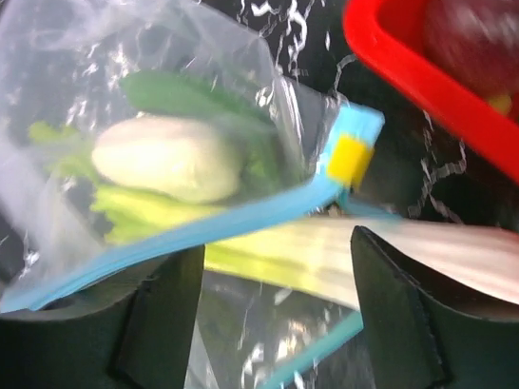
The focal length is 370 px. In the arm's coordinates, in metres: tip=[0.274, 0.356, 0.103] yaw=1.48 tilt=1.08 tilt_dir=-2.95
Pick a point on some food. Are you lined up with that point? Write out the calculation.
Food: pixel (501, 11)
Where the gripper would land if lowered vertically: (325, 236)
Error right in the image ≈ 0.085 m
Error up in the image ≈ 0.079 m
Image right, in the arm's axes = (cos(yaw), sin(yaw)) = (cos(1.48), sin(1.48)) = (0.091, 0.996)
Image up, in the arm's axes = (-sin(yaw), cos(yaw)) = (-0.996, 0.091)
Move = error right · image right + error up · image up = 0.085 · (0.091, 0.996) + 0.079 · (-0.996, 0.091) = (-0.071, 0.092) m
Goal = tip + move = (0.274, 0.356) + (-0.071, 0.092) = (0.203, 0.448) m
Distance to move = √((-0.071)² + 0.092²) = 0.116 m
Lined up (within 0.02 m)? 0.116 ≥ 0.02, so no
